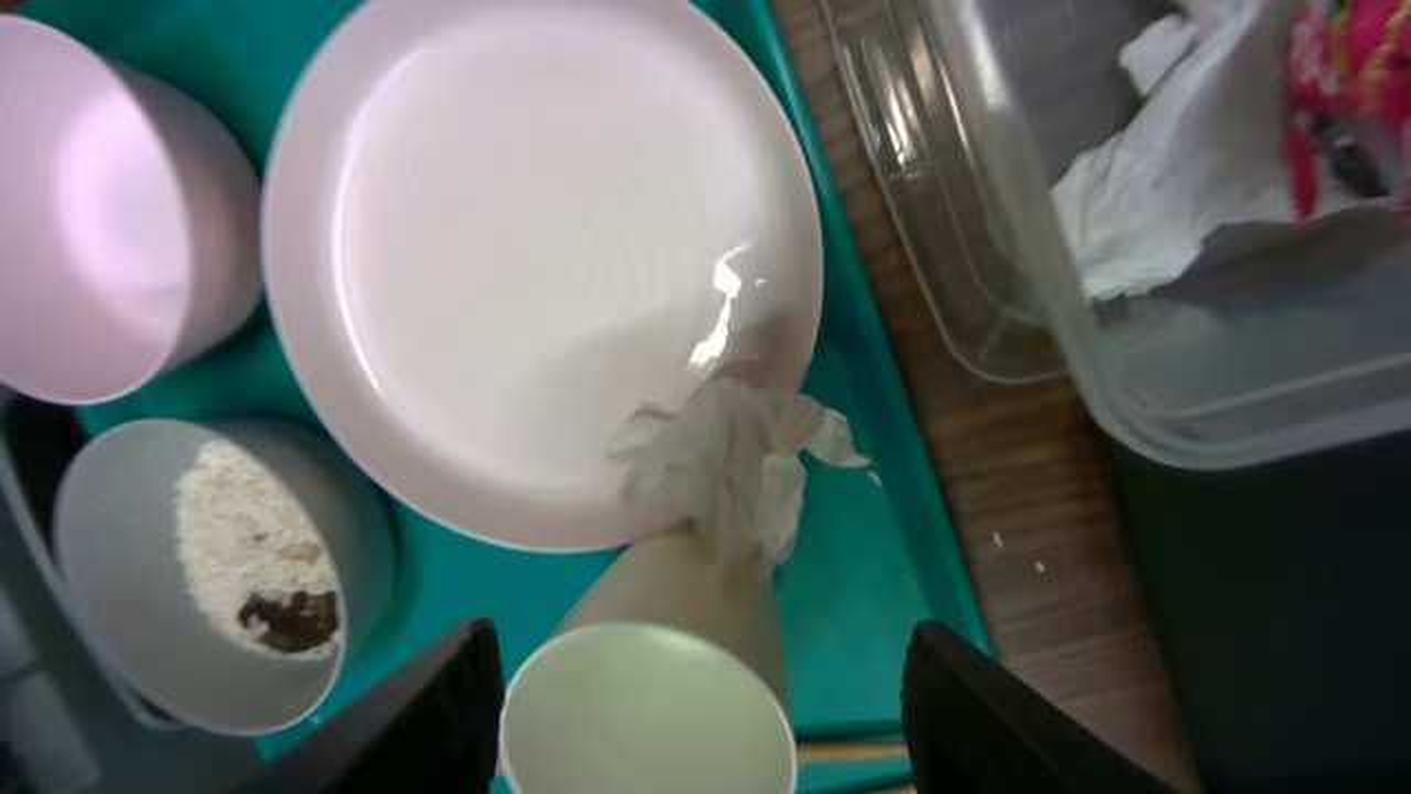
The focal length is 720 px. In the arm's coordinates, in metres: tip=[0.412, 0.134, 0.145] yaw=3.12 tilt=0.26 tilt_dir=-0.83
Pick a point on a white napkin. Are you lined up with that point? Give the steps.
White napkin: pixel (713, 455)
Going straight down, the gripper lands at: (776, 416)
Error right in the image ≈ -0.019 m
Error up in the image ≈ -0.013 m
Image right, in the arm's axes = (cos(yaw), sin(yaw)) = (cos(3.12), sin(3.12)) = (-1.000, 0.022)
Image up, in the arm's axes = (-sin(yaw), cos(yaw)) = (-0.022, -1.000)
Move = error right · image right + error up · image up = -0.019 · (-1.000, 0.022) + (-0.013) · (-0.022, -1.000) = (0.019, 0.013) m
Target = tip + move = (0.412, 0.134) + (0.019, 0.013) = (0.431, 0.147) m
Length of the move = √(0.019² + 0.013²) = 0.023 m
Lined up (within 0.02 m)? 0.023 ≥ 0.02, so no
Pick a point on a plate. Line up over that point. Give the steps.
Plate: pixel (545, 239)
Going straight down, the gripper lands at: (776, 416)
Error right in the image ≈ -0.080 m
Error up in the image ≈ 0.050 m
Image right, in the arm's axes = (cos(yaw), sin(yaw)) = (cos(3.12), sin(3.12)) = (-1.000, 0.022)
Image up, in the arm's axes = (-sin(yaw), cos(yaw)) = (-0.022, -1.000)
Move = error right · image right + error up · image up = -0.080 · (-1.000, 0.022) + 0.050 · (-0.022, -1.000) = (0.079, -0.052) m
Target = tip + move = (0.412, 0.134) + (0.079, -0.052) = (0.491, 0.082) m
Length of the move = √(0.079² + (-0.052)²) = 0.095 m
Lined up before the move (within 0.02 m)? 0.095 ≥ 0.02, so no
